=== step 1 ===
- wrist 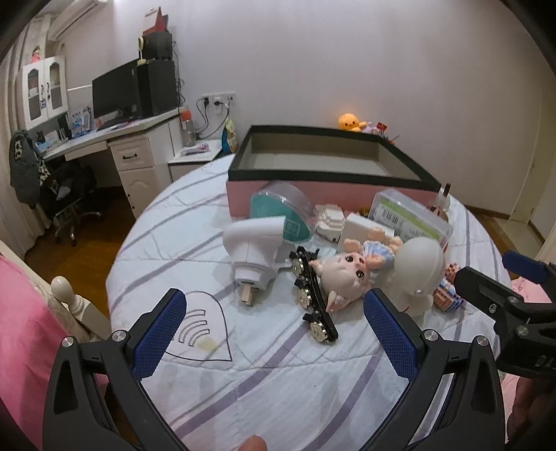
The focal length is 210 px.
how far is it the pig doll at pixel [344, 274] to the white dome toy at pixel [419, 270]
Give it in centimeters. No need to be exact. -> 6
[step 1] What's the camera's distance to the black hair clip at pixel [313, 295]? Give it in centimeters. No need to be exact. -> 16
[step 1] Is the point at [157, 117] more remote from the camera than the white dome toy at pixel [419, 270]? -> Yes.
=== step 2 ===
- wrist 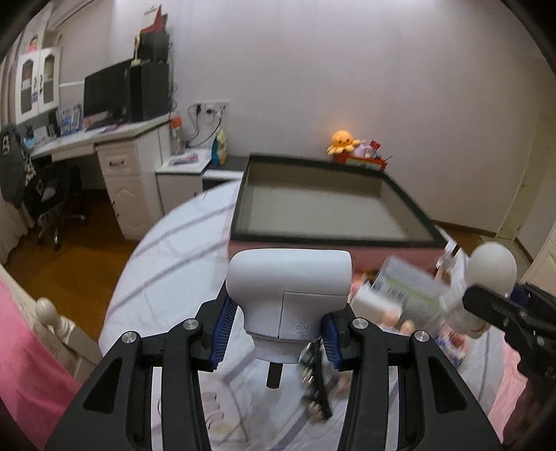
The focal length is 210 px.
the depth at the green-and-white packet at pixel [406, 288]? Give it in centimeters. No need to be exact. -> 17
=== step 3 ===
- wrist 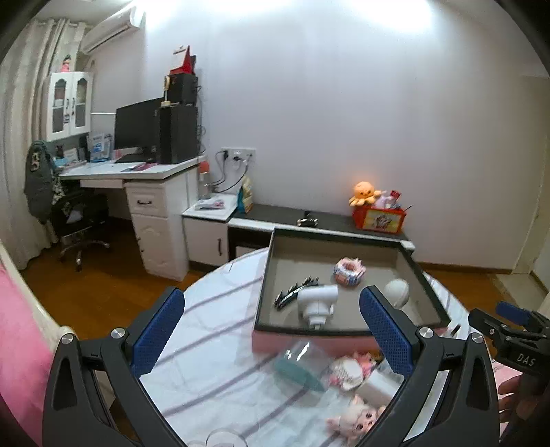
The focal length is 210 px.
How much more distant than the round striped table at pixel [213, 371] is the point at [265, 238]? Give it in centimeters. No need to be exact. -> 105
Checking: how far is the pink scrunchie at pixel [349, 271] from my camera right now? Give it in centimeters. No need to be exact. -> 36
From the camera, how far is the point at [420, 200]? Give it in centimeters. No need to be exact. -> 134
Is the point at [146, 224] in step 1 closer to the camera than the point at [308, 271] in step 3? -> Yes.
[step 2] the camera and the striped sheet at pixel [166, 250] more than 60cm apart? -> No.
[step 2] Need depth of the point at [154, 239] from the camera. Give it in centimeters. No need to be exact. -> 26
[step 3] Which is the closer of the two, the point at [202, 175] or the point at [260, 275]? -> point at [260, 275]
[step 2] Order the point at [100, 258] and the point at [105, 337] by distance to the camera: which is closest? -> point at [105, 337]
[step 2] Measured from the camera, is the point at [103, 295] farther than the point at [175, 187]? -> No.
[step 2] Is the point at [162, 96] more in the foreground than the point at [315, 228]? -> No.
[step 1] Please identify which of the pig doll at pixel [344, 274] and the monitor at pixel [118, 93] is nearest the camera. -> pig doll
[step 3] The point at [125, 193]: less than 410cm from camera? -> Yes.
